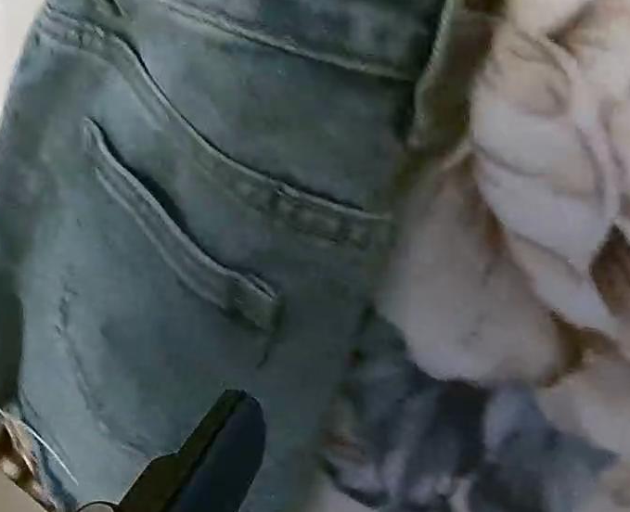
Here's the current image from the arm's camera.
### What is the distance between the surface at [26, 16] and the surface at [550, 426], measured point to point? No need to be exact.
0.39 meters.

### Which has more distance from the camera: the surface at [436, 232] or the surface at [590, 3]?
The surface at [436, 232].

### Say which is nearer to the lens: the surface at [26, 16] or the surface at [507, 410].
The surface at [507, 410].

